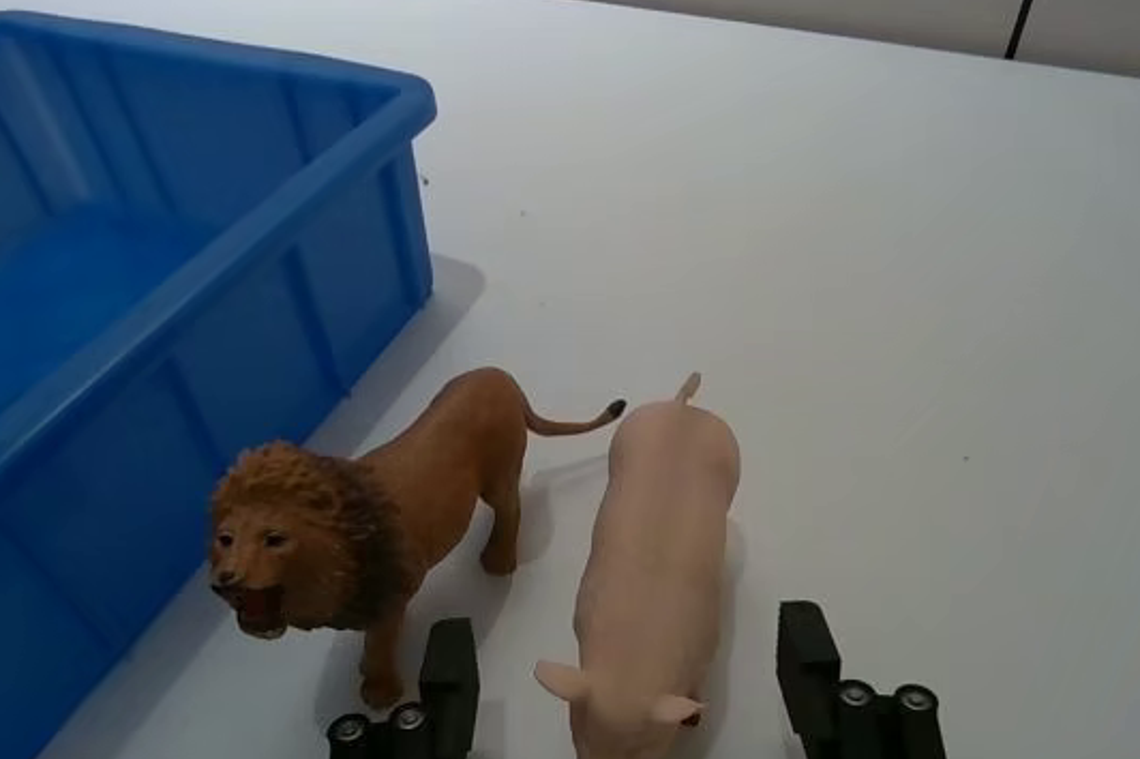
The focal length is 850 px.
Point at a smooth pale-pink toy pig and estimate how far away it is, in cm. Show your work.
Position in the image: (652, 552)
Edge pixels: (581, 582), (722, 611)
Span in pixels = √((722 - 581)² + (611 - 582)²) = 144 px
True span ≈ 3.0 cm
Depth = focal length · true span / span in pixels = 850 · 3.0 / 144 = 17.7 cm
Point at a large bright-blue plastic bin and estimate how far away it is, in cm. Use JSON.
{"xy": [200, 67], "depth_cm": 26.9}
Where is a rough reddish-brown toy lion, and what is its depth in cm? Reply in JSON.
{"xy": [401, 509], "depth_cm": 16.1}
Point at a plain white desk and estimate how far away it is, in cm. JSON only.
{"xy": [950, 296], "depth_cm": 29.4}
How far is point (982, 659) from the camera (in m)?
0.199
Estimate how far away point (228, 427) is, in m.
0.211
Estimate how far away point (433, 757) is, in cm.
14.1
